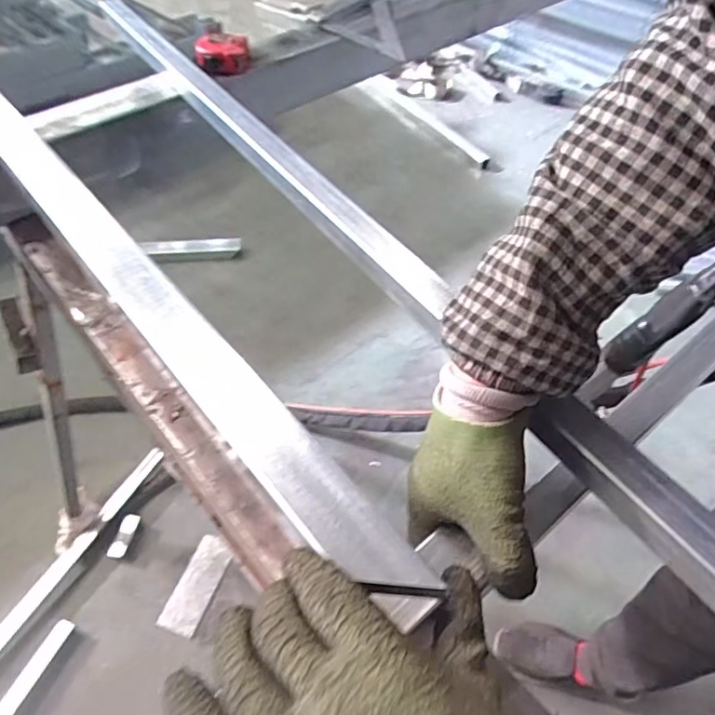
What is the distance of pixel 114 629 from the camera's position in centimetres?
106.9

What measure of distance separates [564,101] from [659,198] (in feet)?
7.884

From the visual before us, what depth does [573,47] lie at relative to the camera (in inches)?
87.64

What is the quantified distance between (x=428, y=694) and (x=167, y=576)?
1.071 metres

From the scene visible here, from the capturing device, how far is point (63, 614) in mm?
1061

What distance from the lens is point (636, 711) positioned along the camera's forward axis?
96.3cm

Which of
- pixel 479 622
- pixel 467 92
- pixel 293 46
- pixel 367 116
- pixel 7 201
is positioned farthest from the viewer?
pixel 467 92

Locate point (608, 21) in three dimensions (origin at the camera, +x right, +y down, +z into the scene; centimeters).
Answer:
(94.1, -125.8, 202.5)

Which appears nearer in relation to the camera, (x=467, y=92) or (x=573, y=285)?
(x=573, y=285)

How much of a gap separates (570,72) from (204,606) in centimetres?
247.2

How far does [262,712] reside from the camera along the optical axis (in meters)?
0.212

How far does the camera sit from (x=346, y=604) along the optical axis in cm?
23.7

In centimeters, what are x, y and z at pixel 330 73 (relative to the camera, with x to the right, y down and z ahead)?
(-4.1, -44.2, 84.0)

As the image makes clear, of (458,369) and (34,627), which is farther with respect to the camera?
(34,627)

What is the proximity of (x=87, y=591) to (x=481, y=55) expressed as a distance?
8.305ft

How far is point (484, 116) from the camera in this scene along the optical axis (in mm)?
2285

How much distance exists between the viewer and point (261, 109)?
0.850 meters

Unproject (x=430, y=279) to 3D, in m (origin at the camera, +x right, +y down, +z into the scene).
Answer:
(0.223, -0.238, 1.651)

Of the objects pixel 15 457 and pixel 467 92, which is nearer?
pixel 15 457

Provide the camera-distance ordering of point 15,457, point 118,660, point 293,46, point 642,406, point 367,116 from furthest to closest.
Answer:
point 367,116 > point 15,457 > point 118,660 > point 293,46 > point 642,406

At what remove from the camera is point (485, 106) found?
234.4 centimetres

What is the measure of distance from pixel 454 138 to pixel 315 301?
104.3cm

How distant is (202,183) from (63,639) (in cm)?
142.2
